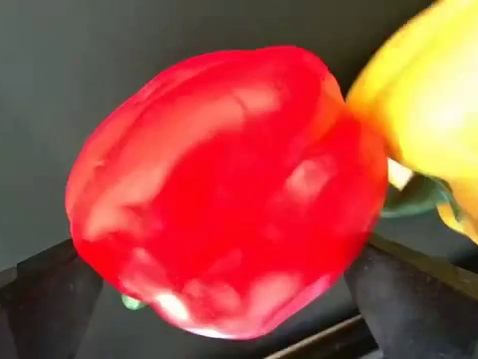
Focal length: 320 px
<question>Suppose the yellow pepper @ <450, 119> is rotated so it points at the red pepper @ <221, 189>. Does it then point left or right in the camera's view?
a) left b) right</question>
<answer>a</answer>
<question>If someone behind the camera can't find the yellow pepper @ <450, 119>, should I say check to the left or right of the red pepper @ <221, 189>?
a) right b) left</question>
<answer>a</answer>
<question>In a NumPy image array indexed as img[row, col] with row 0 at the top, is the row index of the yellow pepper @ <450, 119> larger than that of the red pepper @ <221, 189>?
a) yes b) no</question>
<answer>b</answer>
